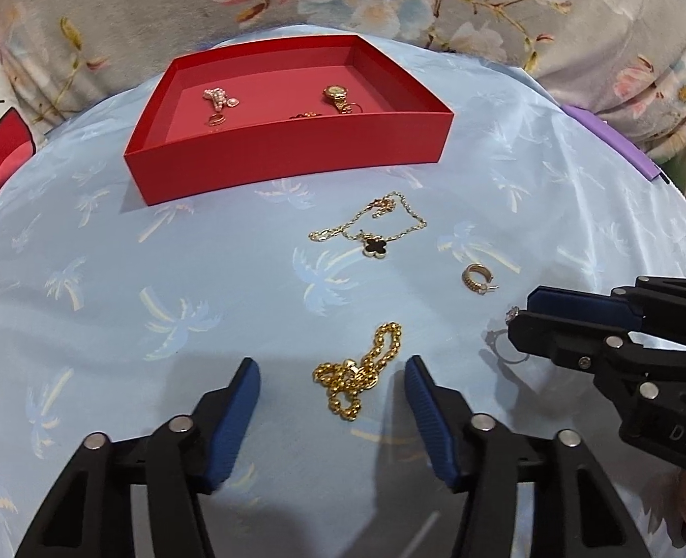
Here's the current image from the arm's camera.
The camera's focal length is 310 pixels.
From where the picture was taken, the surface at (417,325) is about 143 millimeters away.
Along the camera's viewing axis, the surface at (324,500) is 92 millimeters out.
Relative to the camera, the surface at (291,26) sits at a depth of 351 millimeters.
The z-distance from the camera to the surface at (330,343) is 135 millimeters.
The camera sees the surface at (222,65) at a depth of 308 millimeters.
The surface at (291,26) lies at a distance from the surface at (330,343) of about 466 millimeters.
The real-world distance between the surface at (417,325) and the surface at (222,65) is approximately 384 millimeters.
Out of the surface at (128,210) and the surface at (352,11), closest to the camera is the surface at (128,210).
